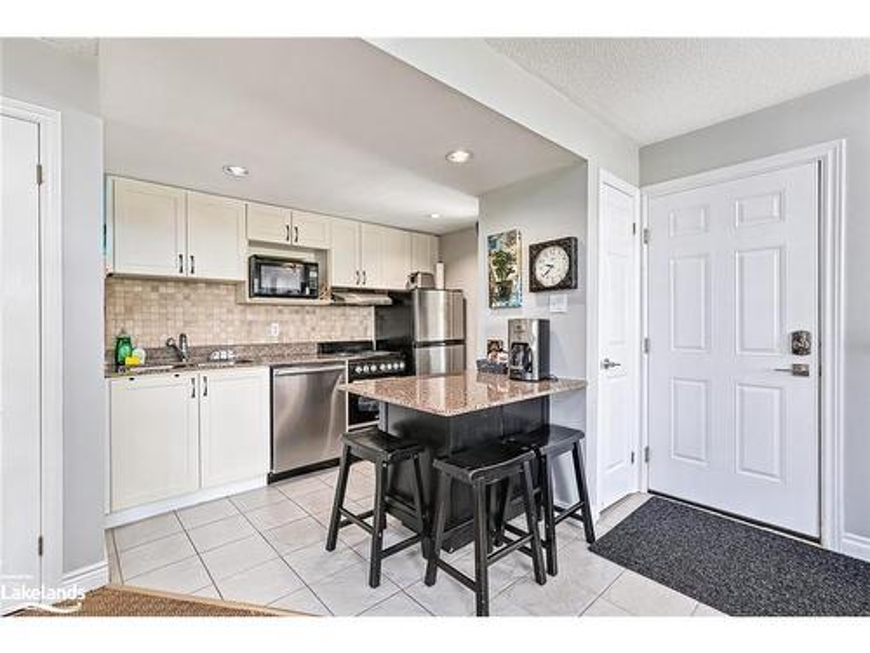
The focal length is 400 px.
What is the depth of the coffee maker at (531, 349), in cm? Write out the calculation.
Opposite edges: (528, 318), (528, 380)
Actual size ≈ 37.5 cm
Size in the image = 380 − 318 = 62 px
Distance = focal length × actual size / size in the image = 400 × 37.5 / 62 = 241.9 cm
